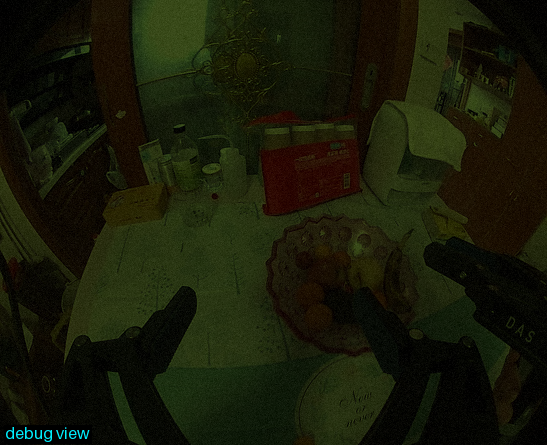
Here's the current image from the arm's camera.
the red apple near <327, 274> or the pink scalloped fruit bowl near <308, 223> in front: The red apple.
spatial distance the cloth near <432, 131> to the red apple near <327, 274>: 448 mm.
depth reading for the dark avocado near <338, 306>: 297 mm.
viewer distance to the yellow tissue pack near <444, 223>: 442 mm.
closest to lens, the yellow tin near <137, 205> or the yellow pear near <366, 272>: The yellow pear.
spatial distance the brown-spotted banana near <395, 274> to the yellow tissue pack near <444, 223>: 307 mm.
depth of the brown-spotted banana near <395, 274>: 324 mm.
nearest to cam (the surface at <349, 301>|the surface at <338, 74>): The surface at <349, 301>.
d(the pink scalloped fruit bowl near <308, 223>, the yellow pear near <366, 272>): 146 mm.
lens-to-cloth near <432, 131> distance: 368 mm.
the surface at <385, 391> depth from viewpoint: 240 mm.
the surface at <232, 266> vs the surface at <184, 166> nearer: The surface at <232, 266>.
